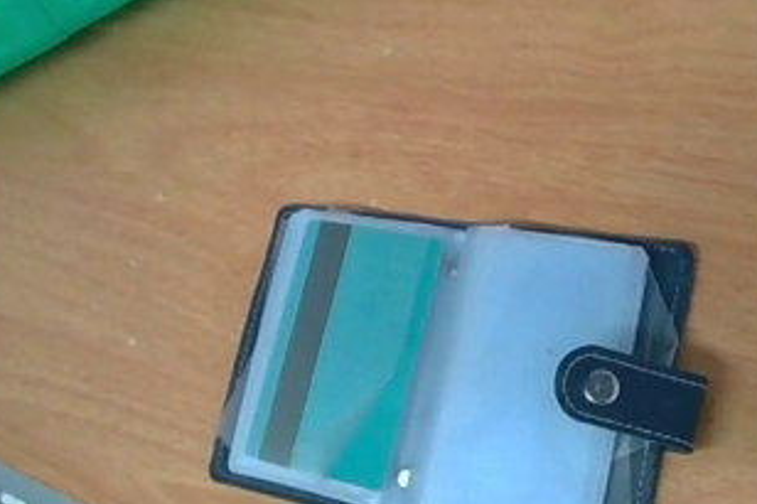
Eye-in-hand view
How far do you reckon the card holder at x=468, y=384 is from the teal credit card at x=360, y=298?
Approximately 0.051 m
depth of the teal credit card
Approximately 0.329 m
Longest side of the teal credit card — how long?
Approximately 0.085 m
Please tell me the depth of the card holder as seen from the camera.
Approximately 0.305 m
